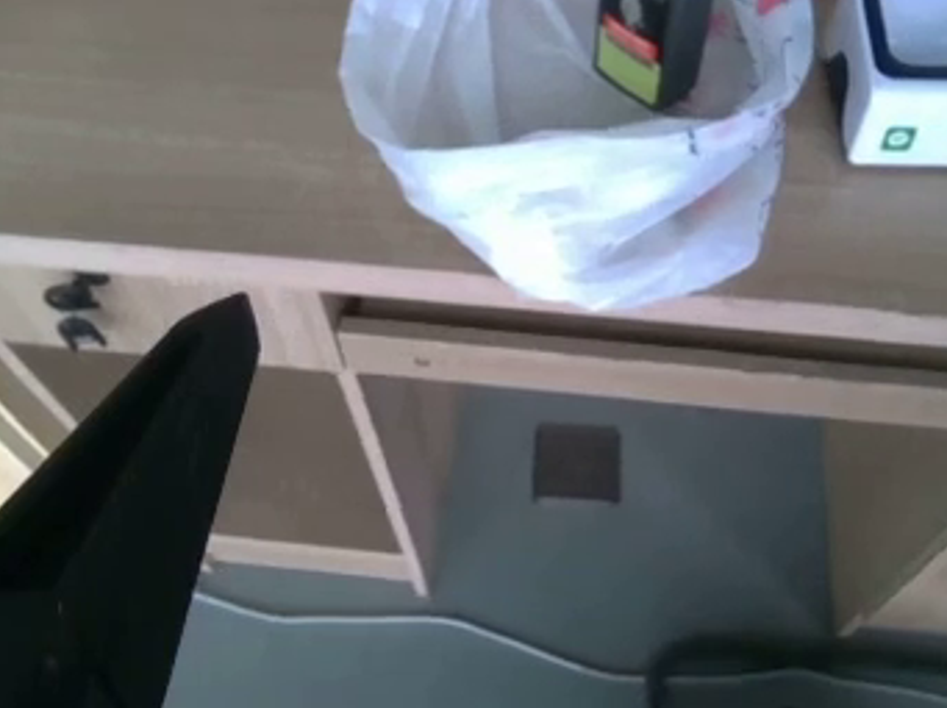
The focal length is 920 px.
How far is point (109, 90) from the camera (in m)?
0.555
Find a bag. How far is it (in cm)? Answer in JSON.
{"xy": [604, 198], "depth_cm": 43.8}
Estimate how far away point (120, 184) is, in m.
0.514
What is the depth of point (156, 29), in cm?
58.8
